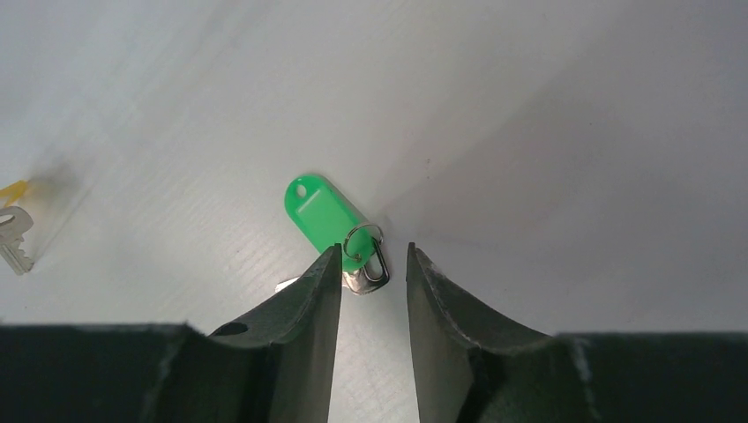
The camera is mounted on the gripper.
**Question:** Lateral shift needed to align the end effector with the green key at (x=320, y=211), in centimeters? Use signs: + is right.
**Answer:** -2

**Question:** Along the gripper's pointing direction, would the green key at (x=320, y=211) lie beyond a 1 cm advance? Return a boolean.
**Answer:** True

